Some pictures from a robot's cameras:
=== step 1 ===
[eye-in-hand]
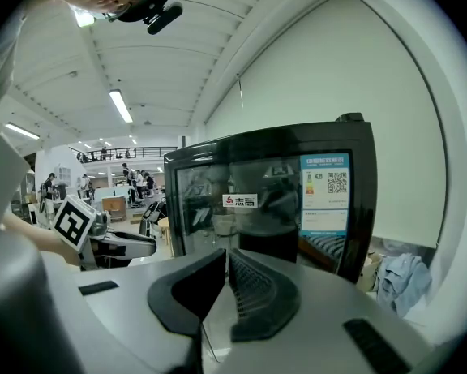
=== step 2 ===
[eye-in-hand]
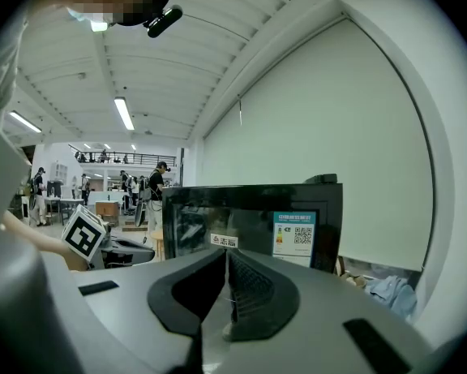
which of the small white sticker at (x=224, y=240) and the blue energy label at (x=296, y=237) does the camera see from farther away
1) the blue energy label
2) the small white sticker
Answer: 2
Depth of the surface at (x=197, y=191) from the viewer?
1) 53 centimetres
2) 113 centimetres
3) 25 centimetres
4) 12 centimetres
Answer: 3
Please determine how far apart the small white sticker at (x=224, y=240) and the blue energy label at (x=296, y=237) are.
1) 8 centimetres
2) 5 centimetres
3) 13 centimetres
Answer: 3
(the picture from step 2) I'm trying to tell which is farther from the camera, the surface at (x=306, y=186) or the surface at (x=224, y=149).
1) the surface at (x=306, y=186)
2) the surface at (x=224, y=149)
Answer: 2
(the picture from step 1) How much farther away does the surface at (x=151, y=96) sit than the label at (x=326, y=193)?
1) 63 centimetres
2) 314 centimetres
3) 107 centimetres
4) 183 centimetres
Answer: 4
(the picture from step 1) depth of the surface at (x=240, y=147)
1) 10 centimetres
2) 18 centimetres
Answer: 2
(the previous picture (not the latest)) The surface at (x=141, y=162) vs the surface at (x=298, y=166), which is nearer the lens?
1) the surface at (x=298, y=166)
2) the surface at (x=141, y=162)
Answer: 1
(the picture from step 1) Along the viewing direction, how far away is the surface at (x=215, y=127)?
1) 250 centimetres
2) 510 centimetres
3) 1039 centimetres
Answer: 1
